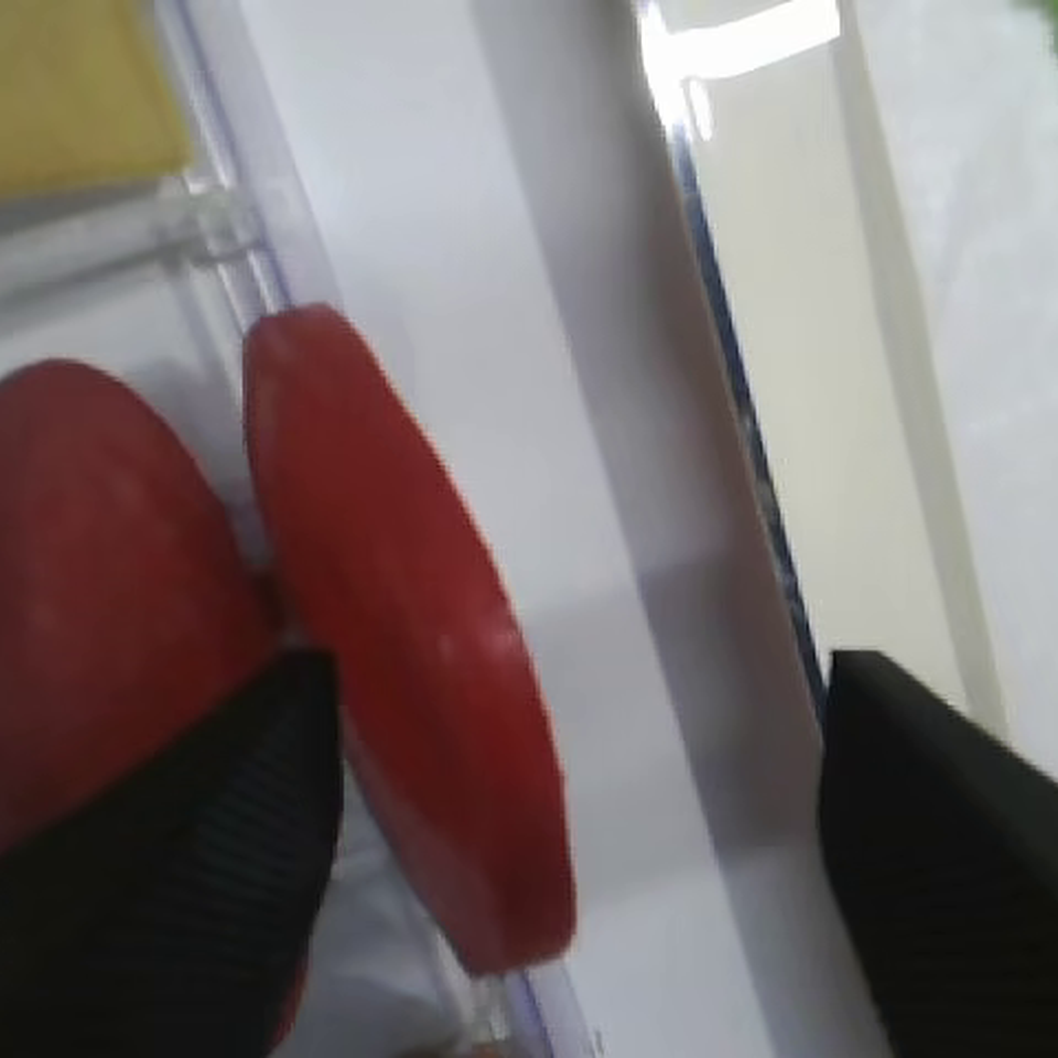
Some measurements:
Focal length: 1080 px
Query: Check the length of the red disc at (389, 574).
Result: That's around 0.080 metres.
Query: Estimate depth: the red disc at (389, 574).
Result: 0.108 metres from the camera.
